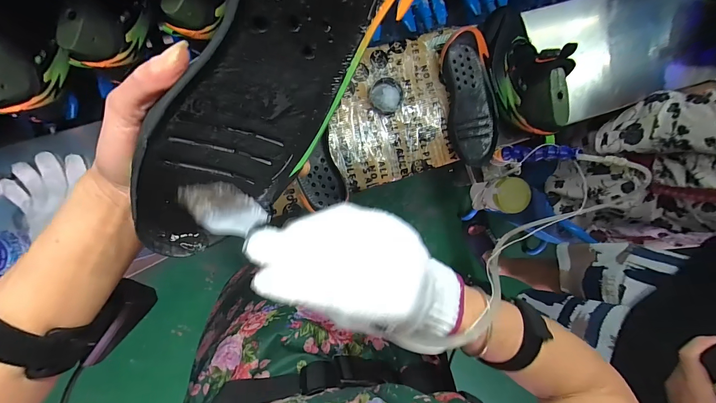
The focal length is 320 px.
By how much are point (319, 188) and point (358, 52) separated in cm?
37.0

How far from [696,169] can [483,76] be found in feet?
1.508

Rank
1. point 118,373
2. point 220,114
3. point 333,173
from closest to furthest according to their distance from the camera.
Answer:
1. point 220,114
2. point 333,173
3. point 118,373

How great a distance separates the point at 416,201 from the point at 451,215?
168mm

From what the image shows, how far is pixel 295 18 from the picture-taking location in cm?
17.5

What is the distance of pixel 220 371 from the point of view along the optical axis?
1.106ft

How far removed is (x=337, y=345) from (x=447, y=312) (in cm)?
12.3

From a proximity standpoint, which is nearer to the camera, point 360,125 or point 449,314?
point 449,314

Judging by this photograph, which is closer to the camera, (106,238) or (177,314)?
(106,238)

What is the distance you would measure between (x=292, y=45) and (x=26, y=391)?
0.285 meters

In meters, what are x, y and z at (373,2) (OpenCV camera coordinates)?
(0.009, -0.114, 0.182)

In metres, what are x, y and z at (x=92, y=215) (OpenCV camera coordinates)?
(-0.174, 0.009, 0.208)

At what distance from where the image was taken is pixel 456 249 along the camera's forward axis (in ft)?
4.631

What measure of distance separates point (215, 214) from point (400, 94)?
443 millimetres

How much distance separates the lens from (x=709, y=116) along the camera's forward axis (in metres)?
0.550

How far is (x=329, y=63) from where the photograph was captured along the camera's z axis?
0.198 meters

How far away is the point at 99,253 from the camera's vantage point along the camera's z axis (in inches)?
8.44

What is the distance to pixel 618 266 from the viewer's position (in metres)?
0.728

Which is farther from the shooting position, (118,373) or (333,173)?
(118,373)

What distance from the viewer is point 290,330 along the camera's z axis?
31.5 cm

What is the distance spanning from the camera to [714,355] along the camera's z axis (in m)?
0.371

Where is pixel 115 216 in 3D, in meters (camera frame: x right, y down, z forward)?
(-0.164, 0.010, 0.215)

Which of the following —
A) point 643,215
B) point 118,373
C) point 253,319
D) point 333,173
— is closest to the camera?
point 253,319
